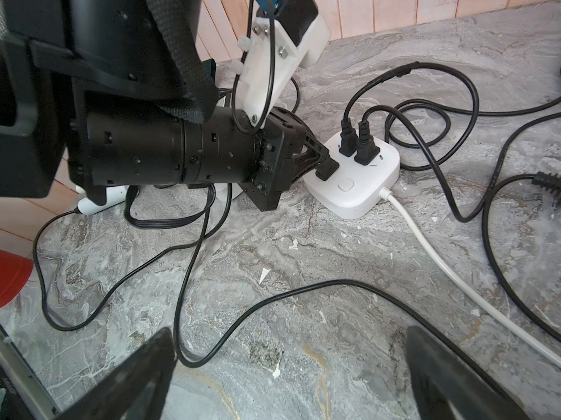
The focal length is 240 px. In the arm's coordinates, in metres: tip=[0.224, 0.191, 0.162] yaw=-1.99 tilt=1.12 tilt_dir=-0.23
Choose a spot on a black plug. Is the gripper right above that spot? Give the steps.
Black plug: pixel (366, 149)
Where the gripper would land: (353, 367)
Offset right in the picture ≈ 0.051 m
Offset up in the picture ≈ 0.190 m
Picture right, in the arm's axes = (cos(yaw), sin(yaw)) = (cos(-1.99), sin(-1.99)) = (-0.407, -0.913)
Picture up, in the arm's axes = (-sin(yaw), cos(yaw)) = (0.913, -0.407)
Move = offset right · picture right + offset up · picture up = 0.051 · (-0.407, -0.913) + 0.190 · (0.913, -0.407) = (0.153, -0.124) m
Target = tip + move = (0.224, 0.191) + (0.153, -0.124) = (0.377, 0.067) m
Distance to move = √(0.153² + (-0.124)²) = 0.197 m
Lined up (within 0.02 m)? 0.197 ≥ 0.02, so no
